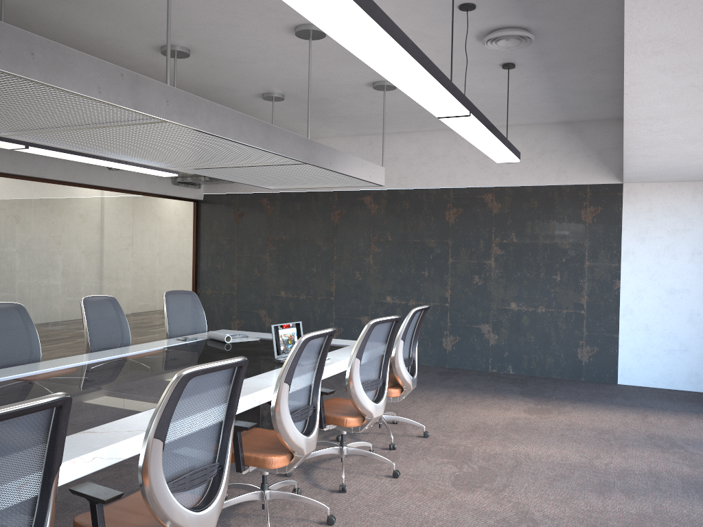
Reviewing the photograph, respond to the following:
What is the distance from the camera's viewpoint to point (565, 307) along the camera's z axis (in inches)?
314

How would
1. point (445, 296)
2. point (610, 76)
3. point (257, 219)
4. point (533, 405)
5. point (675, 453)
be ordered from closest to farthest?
point (675, 453)
point (610, 76)
point (533, 405)
point (445, 296)
point (257, 219)

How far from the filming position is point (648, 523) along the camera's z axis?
3.66m

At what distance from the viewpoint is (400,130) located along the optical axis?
8627 mm

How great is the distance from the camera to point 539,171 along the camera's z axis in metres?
8.08

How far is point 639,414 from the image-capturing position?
6247 millimetres

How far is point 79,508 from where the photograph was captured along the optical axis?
3716mm

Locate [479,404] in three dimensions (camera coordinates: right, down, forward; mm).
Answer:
(1370, 1509, 6513)

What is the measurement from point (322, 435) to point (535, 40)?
3.76 m

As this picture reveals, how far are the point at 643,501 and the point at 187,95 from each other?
3.84m

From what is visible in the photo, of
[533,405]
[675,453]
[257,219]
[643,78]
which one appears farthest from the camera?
[257,219]

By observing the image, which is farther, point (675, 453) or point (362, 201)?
point (362, 201)

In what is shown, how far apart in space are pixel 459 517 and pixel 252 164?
3.07 metres

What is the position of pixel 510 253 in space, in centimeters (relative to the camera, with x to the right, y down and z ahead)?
(215, -13, 825)

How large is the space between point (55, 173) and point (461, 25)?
548cm

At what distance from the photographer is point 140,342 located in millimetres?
9225

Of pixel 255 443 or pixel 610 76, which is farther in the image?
pixel 610 76

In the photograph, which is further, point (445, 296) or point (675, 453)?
point (445, 296)

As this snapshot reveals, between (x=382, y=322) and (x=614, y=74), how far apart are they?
3613mm

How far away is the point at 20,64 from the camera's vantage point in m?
2.50

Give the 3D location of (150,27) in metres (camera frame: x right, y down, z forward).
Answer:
(-1.60, -1.87, 4.83)

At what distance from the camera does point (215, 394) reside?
2571mm

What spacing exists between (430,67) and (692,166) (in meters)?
4.44
